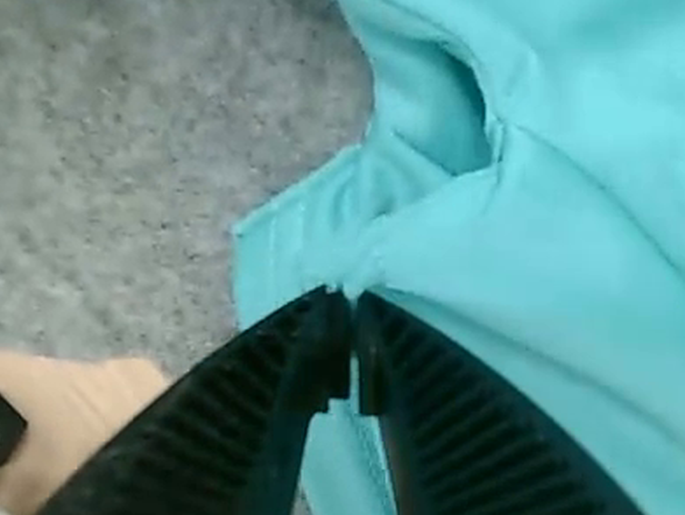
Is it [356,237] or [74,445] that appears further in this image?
[74,445]

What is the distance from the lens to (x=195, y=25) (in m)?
0.139

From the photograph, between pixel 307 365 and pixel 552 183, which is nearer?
pixel 307 365

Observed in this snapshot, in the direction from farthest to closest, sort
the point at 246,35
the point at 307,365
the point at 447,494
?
1. the point at 246,35
2. the point at 307,365
3. the point at 447,494

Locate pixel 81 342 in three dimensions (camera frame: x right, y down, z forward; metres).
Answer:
(-0.055, 0.018, 0.174)

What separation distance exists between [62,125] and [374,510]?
10.1 centimetres

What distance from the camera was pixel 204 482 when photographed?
0.092 m

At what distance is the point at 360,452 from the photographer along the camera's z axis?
169 mm

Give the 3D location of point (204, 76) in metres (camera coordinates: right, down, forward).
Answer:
(-0.025, -0.033, 0.143)

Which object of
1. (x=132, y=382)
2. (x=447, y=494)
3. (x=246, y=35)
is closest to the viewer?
(x=447, y=494)

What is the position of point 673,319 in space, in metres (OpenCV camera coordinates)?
(0.064, 0.012, 0.151)

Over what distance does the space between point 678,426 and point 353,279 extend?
74 mm

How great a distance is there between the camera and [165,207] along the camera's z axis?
157 mm

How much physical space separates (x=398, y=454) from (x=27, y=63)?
0.097m

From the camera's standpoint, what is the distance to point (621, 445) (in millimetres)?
164

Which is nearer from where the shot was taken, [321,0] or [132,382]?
[321,0]

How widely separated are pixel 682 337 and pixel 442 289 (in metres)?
0.048

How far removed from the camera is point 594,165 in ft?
0.464

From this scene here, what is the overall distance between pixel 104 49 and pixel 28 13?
13mm

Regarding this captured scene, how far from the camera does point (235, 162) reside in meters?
0.151

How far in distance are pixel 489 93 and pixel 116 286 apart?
0.085m

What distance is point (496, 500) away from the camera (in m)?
0.089

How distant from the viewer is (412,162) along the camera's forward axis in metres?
0.142
